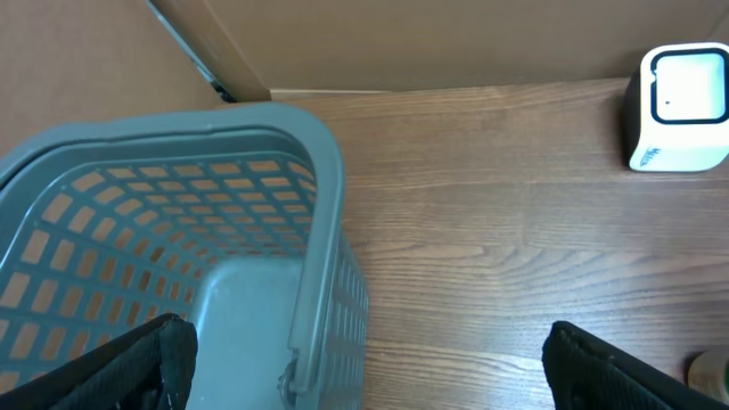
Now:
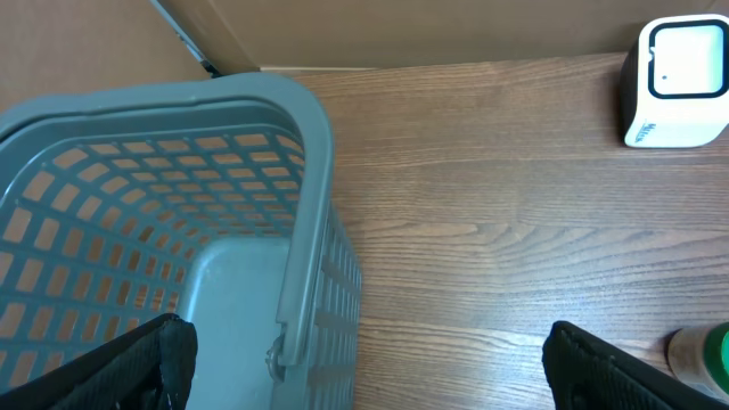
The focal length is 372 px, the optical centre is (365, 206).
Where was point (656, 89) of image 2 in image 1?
[659, 114]
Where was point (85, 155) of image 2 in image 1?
[103, 178]
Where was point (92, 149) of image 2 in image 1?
[110, 173]
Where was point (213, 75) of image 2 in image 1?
[224, 96]
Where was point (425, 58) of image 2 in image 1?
[431, 82]
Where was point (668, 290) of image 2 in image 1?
[677, 315]
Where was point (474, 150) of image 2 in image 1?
[480, 173]
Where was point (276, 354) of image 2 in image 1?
[288, 380]
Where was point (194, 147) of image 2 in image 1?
[207, 172]
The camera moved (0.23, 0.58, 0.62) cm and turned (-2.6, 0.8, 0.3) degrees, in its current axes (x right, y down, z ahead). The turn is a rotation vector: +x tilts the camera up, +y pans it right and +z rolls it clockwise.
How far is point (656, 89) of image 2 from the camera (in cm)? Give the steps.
In image 1: (659, 114)
Lens distortion: small
Corrected for the turn = (659, 114) rotated by (2.6, -0.8, -0.3) degrees = (654, 95)
Disparity in y = 95 - 89 = 6 px, too small to triangulate
Depth by eye ≈ 39.6 cm
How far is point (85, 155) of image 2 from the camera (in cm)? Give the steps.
In image 1: (103, 178)
Lens distortion: small
Corrected for the turn = (103, 178) rotated by (2.6, -0.8, -0.3) degrees = (94, 162)
Disparity in x = 94 - 85 = 9 px, too small to triangulate
Depth by eye ≈ 33.4 cm
